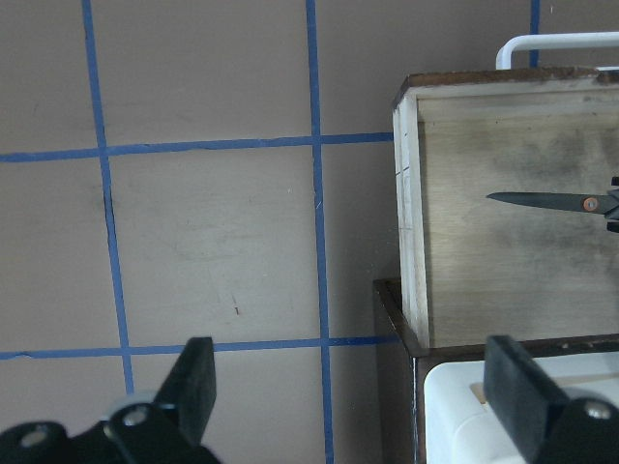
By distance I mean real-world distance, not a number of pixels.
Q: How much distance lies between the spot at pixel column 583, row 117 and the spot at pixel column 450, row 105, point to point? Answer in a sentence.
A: distance from the spot at pixel column 583, row 117 to the spot at pixel column 450, row 105 is roughly 13.3 cm
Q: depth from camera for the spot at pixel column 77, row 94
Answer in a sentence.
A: Looking through the camera, the spot at pixel column 77, row 94 is about 49.7 cm away.
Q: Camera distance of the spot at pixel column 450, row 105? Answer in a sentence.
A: The distance between the lens and the spot at pixel column 450, row 105 is 36.2 cm.
